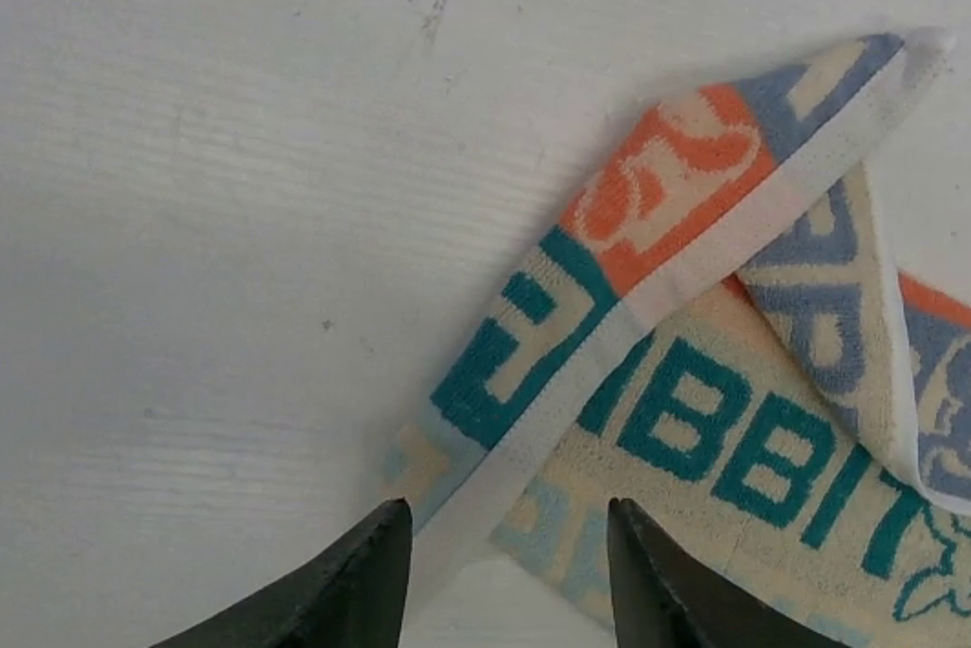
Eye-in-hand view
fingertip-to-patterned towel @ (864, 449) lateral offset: 120 millimetres to the right
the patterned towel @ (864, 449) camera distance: 250 millimetres
